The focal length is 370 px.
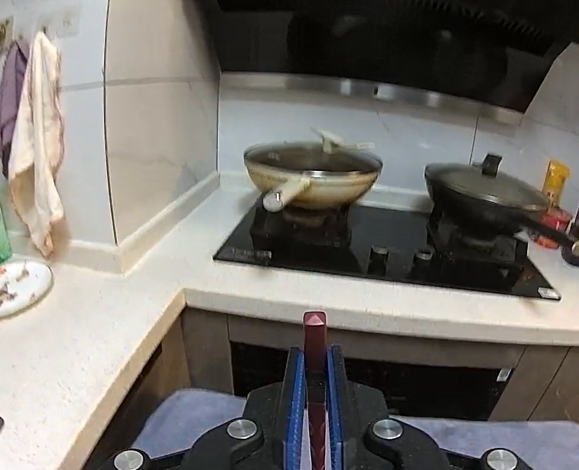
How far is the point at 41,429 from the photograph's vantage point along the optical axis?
0.328 meters

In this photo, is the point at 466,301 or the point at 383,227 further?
the point at 383,227

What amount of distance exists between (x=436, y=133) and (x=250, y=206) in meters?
0.597

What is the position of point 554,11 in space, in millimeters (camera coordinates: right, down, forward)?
(550, -498, 534)

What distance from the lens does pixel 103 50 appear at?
515 millimetres

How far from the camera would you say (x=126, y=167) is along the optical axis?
0.661m

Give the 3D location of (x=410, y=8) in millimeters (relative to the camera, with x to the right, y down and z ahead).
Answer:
(273, -541, 724)

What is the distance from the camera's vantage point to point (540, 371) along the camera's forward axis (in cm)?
62.2

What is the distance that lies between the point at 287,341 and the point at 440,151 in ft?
2.465

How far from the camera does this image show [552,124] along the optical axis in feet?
3.060

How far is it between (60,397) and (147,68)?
2.011ft

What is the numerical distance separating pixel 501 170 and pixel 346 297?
2.484 ft

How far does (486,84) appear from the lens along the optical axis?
847 millimetres

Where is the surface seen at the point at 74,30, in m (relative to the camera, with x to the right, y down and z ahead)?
(-0.386, -0.367, 0.504)

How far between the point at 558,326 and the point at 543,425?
225mm

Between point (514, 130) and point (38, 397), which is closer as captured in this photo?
point (38, 397)

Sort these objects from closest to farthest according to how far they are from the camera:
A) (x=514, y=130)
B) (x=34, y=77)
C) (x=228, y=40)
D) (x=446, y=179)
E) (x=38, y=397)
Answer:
(x=38, y=397), (x=34, y=77), (x=446, y=179), (x=228, y=40), (x=514, y=130)

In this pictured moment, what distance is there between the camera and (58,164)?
602 millimetres

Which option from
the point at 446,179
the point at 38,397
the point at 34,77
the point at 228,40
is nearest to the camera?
the point at 38,397

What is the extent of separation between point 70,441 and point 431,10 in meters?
1.039

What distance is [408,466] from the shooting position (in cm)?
6.1

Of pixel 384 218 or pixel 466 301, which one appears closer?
pixel 466 301

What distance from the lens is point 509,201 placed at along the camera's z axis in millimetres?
665
